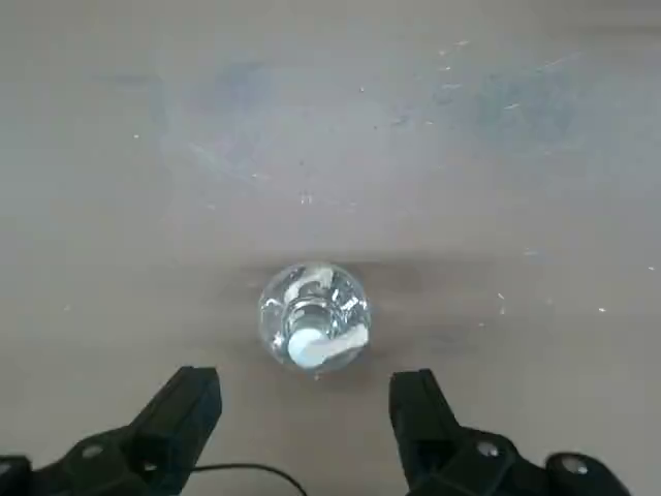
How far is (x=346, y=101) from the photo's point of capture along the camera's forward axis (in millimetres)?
301

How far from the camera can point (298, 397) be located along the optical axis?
0.327 meters

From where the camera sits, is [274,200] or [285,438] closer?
[274,200]

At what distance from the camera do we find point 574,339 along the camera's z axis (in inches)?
12.73

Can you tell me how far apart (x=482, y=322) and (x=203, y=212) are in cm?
23.8

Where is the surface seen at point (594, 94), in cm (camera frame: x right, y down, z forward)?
(19.9, -12.0, 30.2)

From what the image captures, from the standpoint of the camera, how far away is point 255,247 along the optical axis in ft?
1.025

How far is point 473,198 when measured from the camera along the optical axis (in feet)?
1.016

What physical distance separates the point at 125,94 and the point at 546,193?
33.2 cm

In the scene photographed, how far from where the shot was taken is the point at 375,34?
296 mm

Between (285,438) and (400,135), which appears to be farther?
(285,438)

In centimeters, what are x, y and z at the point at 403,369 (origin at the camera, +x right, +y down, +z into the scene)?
(5.7, 9.5, 32.5)

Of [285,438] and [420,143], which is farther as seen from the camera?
[285,438]

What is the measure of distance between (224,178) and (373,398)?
213 mm

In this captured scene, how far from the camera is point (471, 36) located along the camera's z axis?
0.296 m

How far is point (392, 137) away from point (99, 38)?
23.1cm

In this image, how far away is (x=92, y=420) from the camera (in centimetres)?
32.8

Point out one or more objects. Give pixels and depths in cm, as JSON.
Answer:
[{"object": "lamp", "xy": [314, 318], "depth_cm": 24.7}]
